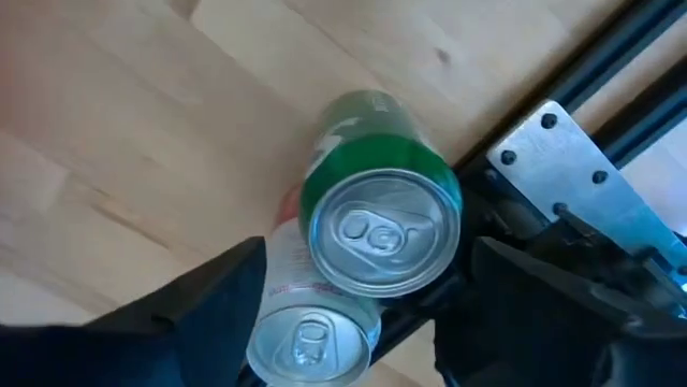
is it lined up with the green aluminium soda can within 1 inch or not
yes
What depth would a depth sensor at the camera report for the green aluminium soda can?
4.7 inches
